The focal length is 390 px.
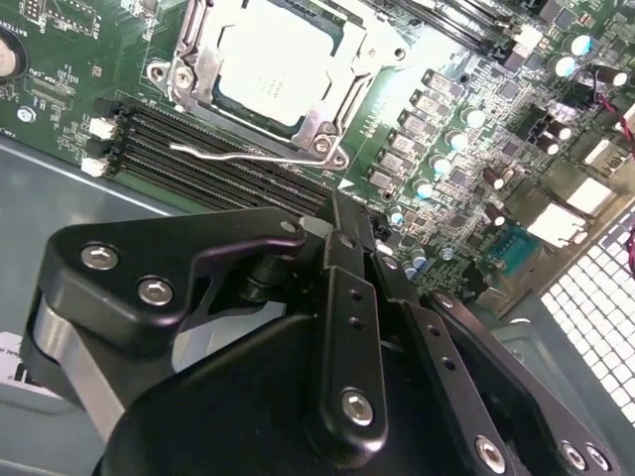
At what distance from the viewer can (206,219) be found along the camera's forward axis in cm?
9.6

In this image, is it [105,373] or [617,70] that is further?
[617,70]

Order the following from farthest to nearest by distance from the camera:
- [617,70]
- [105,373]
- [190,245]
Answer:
1. [617,70]
2. [190,245]
3. [105,373]

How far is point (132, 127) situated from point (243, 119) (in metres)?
0.05

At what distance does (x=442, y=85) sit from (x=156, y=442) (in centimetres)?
17.5

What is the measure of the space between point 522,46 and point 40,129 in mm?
225

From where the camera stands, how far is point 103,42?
174 millimetres

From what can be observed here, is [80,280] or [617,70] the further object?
[617,70]

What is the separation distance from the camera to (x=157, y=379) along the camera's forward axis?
6.6 cm

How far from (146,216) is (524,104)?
0.643 ft

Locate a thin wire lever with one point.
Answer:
(232,155)

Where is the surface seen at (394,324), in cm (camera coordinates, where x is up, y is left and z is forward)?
(-2.3, -2.0, 10.1)

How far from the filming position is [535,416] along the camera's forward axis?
85 mm

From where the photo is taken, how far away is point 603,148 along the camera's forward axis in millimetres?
180

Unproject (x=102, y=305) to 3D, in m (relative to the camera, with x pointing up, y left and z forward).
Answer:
(-0.012, 0.035, 0.064)

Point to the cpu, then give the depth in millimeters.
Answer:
(271, 59), 169 millimeters

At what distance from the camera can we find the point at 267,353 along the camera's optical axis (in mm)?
75

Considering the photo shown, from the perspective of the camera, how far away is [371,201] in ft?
0.70

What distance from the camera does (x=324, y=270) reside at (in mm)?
101
